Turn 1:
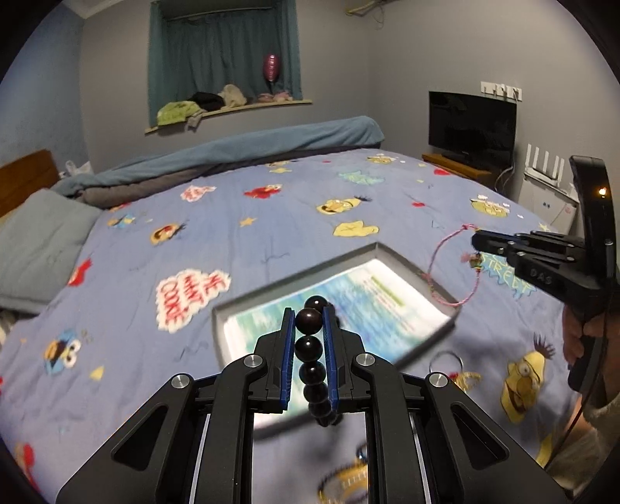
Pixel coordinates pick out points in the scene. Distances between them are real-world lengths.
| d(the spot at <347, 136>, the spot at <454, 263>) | 100.5 cm |
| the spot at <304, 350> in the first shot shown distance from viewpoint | 11.4 cm |
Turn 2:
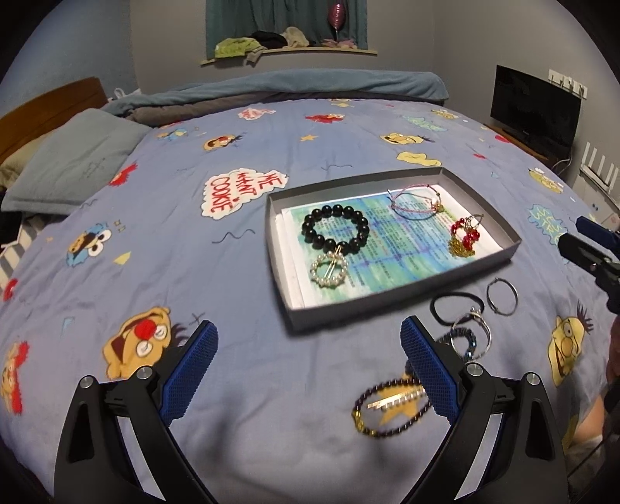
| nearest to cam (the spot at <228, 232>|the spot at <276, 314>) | The spot at <276, 314> |
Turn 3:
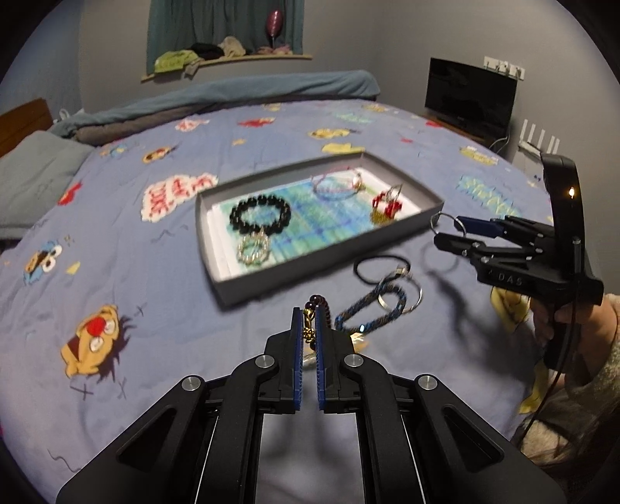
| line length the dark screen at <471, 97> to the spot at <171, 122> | 173.7 cm |
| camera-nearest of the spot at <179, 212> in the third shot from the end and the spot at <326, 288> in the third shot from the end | The spot at <326, 288> in the third shot from the end |
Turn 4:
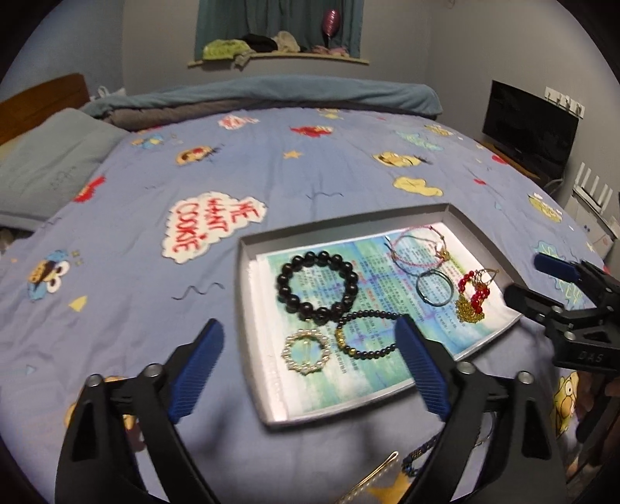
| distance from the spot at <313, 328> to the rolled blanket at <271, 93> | 101.8 cm |
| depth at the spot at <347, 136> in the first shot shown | 114.8 cm |
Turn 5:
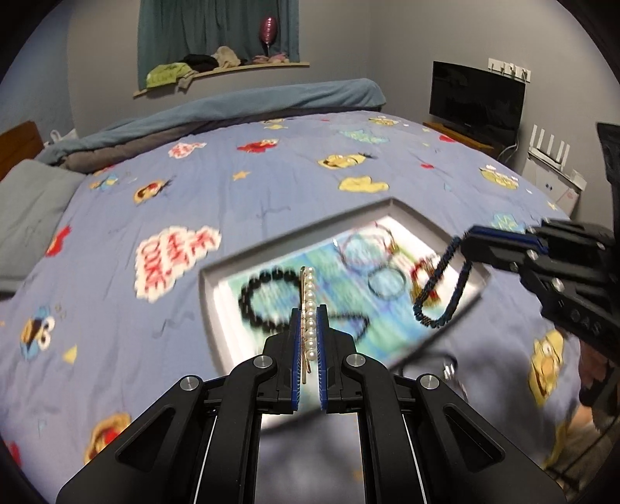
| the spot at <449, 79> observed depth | 107.0 cm |
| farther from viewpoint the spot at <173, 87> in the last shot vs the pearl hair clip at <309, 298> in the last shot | The spot at <173, 87> in the last shot |
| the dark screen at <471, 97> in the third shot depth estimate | 102.3 cm |
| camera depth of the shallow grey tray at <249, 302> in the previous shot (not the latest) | 21.7 cm |
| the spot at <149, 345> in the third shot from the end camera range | 16.9 cm |
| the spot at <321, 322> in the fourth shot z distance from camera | 21.0 cm |
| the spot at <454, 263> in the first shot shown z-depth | 38.3 cm |
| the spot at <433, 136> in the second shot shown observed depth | 56.2 cm |
